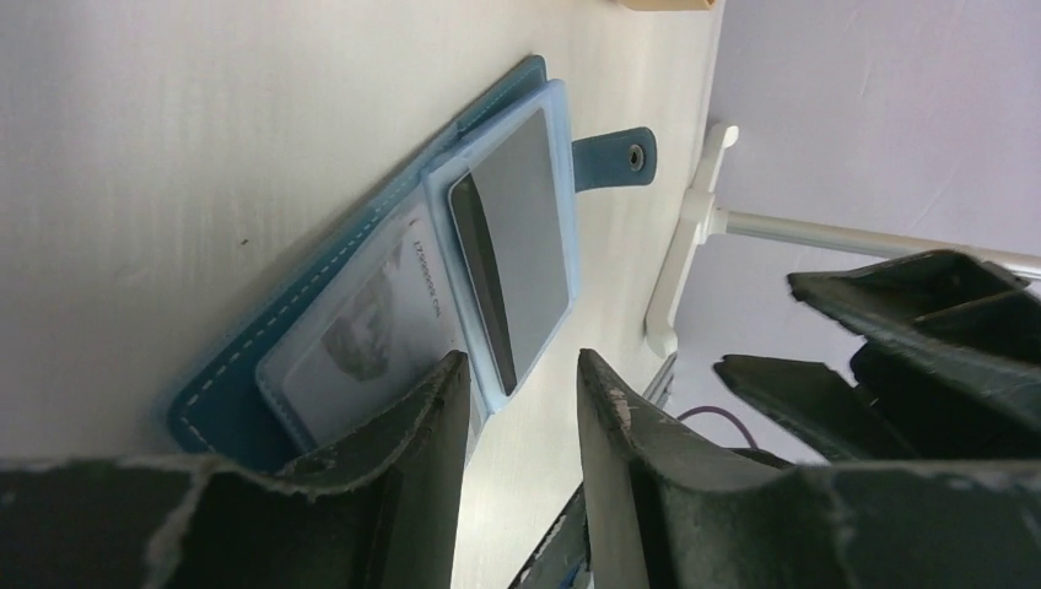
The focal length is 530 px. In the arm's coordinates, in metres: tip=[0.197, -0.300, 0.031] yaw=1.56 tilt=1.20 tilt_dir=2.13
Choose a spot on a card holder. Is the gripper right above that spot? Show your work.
Card holder: pixel (219, 417)
Going straight down, the gripper lands at: (436, 344)
Gap right in the picture ~ -0.070 m
Gap up in the picture ~ 0.017 m (measured parallel to the ground, though from here the point appears below the landing spot)
Picture right, in the arm's axes = (cos(yaw), sin(yaw)) = (cos(1.56), sin(1.56)) = (0.011, 1.000)
Picture up, in the arm's axes = (-sin(yaw), cos(yaw)) = (-1.000, 0.011)
Move = gap right * picture right + gap up * picture up = -0.070 * (0.011, 1.000) + 0.017 * (-1.000, 0.011) = (-0.018, -0.070) m
Goal = tip + move = (0.197, -0.300) + (-0.018, -0.070) = (0.179, -0.370) m
Length of the move = sqrt((-0.018)**2 + (-0.070)**2) = 0.072 m
Lined up (within 0.02 m)? 0.072 >= 0.02, so no
